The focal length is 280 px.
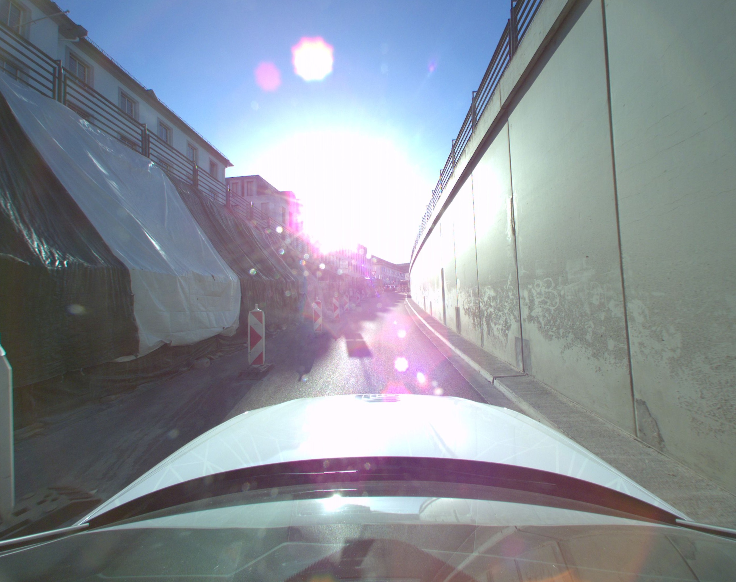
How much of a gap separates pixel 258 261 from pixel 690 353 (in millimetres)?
11074

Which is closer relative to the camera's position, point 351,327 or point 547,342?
point 547,342

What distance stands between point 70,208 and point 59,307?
1854 mm

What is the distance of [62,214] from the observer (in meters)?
4.00

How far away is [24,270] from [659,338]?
6.28 metres

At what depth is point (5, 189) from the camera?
3.45 metres

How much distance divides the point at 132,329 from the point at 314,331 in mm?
5665

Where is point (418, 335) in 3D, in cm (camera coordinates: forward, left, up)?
(897, -147, -149)

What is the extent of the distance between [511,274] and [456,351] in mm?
2468

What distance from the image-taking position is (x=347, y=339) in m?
8.58

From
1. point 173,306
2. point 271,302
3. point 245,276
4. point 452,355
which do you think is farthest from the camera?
point 271,302

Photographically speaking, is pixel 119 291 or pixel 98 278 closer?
pixel 98 278

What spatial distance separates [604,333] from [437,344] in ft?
15.9

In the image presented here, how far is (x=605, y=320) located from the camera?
2.85m

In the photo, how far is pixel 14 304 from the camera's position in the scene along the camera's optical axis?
9.57 feet

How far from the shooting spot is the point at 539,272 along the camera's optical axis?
3991 mm

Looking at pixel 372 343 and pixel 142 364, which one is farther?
pixel 372 343

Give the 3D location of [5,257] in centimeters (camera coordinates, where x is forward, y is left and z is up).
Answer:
(290, 387, 33)

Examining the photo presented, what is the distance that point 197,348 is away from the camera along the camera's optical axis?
599 cm

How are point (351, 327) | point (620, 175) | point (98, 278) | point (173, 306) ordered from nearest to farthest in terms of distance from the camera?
point (620, 175) < point (98, 278) < point (173, 306) < point (351, 327)

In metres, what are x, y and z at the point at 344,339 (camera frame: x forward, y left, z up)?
(8.62, 0.91, -1.55)

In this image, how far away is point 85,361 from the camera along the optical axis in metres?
3.58

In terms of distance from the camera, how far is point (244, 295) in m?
7.91
